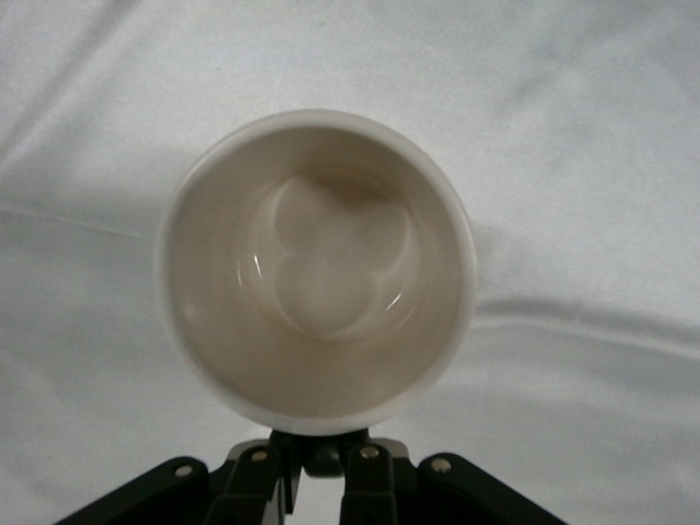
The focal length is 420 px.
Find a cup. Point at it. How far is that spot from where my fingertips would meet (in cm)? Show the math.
Where the fingertips would meet: at (324, 418), depth ≈ 16.4 cm
Cup: at (317, 261), depth ≈ 19.7 cm
Forward = object depth - fingertip depth = 19.7 - 16.4 = 3.3 cm
Right of the fingertips ≈ -0.6 cm
Down from the fingertips ≈ -6.1 cm
Straight-line distance = √(forward² + right² + down²) = √(3.3² + (-0.6)² + (-6.1)²) = 7.0 cm
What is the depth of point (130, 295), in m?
0.243
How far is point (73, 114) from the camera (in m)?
0.231
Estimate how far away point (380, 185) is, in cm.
19.6
